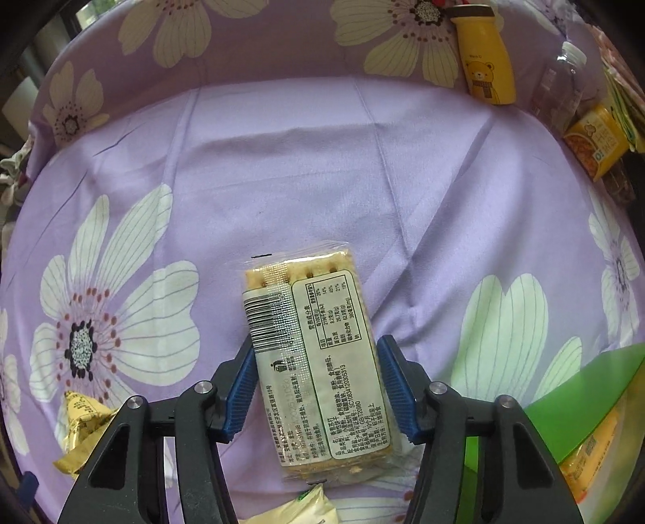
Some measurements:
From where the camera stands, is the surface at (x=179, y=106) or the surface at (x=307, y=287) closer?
the surface at (x=307, y=287)
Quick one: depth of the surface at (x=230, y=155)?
approximately 16.3 centimetres
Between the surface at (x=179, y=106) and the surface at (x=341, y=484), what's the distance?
approximately 35.1 centimetres
